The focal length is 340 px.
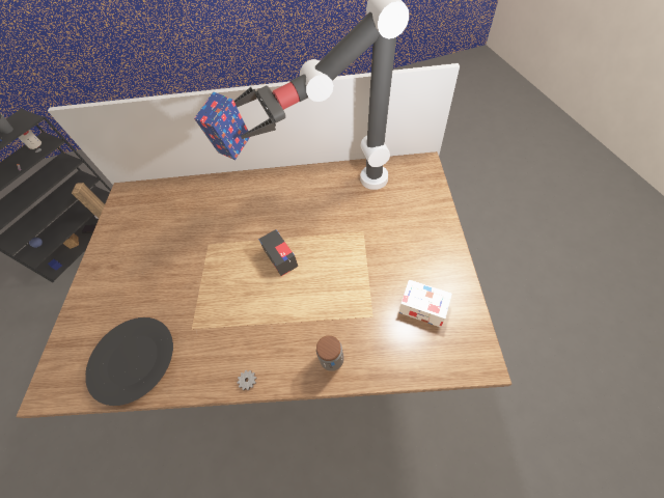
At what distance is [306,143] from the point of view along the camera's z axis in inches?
51.48

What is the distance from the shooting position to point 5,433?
1806 millimetres

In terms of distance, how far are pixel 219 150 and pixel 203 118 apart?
141mm

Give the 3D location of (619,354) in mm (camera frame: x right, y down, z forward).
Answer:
(1495, 547, 1764)

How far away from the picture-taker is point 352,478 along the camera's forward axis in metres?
1.569

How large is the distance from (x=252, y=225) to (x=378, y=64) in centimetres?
66.8

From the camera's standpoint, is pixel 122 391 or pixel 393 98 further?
pixel 393 98

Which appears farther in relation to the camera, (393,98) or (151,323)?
(393,98)

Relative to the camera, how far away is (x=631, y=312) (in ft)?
6.153

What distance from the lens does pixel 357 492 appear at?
1540mm

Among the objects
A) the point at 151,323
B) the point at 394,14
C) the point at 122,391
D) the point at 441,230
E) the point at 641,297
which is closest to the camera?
the point at 394,14

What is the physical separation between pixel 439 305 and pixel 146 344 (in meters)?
0.867

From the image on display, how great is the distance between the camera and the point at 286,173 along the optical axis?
1373mm

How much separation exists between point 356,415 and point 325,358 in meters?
1.041

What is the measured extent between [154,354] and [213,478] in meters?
0.994

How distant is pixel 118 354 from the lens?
1.011 m

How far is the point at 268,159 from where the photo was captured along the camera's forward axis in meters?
1.363

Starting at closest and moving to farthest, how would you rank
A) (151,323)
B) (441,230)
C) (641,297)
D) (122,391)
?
(122,391) → (151,323) → (441,230) → (641,297)

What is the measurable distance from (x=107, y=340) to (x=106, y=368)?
3.29 inches

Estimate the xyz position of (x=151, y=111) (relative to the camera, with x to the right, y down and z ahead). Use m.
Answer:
(-0.616, -0.471, 1.164)

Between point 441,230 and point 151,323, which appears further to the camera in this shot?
point 441,230

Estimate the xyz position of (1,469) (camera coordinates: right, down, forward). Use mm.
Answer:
(-1666, 1111, 1713)

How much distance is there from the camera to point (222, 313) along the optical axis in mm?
1058
